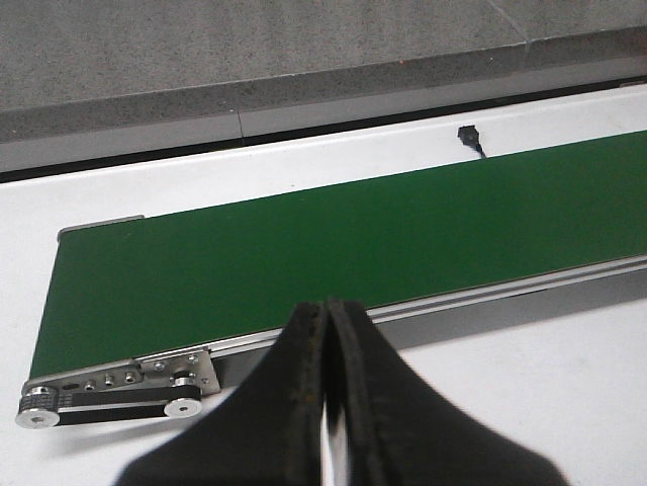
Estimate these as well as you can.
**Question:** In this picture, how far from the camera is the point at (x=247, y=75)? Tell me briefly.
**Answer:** Depth: 58.7 centimeters.

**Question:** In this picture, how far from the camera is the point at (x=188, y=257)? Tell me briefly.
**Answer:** Depth: 43.1 centimeters.

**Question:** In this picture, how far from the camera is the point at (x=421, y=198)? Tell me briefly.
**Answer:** Depth: 46.6 centimeters.

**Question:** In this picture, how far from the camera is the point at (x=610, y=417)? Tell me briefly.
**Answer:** Depth: 38.7 centimeters.

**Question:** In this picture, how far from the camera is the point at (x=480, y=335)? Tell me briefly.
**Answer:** Depth: 44.3 centimeters.

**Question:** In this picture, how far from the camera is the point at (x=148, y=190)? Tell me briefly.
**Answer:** Depth: 59.6 centimeters.

